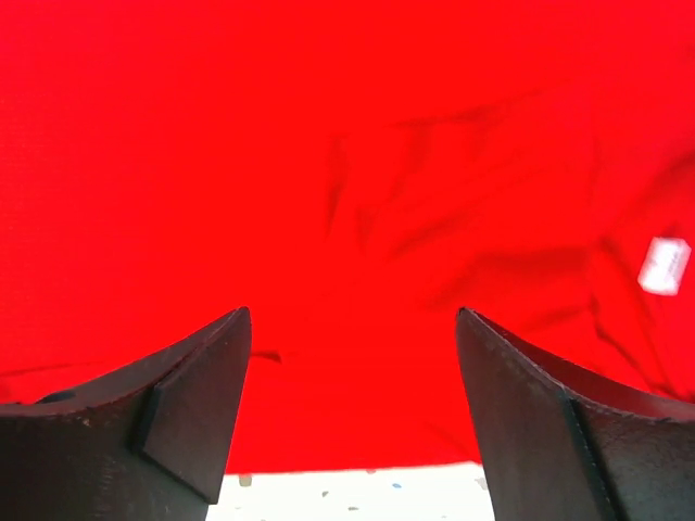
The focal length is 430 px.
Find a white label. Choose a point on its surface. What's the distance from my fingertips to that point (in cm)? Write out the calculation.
Where the fingertips would meet: pixel (352, 318), depth ~ 14.9 cm
White label: pixel (664, 264), depth ~ 22.6 cm
Ahead = object depth - fingertip depth = 22.6 - 14.9 = 7.7 cm
Right of the fingertips ~ 16.6 cm
Down from the fingertips ~ -1.9 cm
Straight-line distance = sqrt(ahead**2 + right**2 + down**2) = sqrt(7.7**2 + 16.6**2 + (-1.9)**2) = 18.4 cm
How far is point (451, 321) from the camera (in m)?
0.257
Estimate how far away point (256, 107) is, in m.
0.233
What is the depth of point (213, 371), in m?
0.110
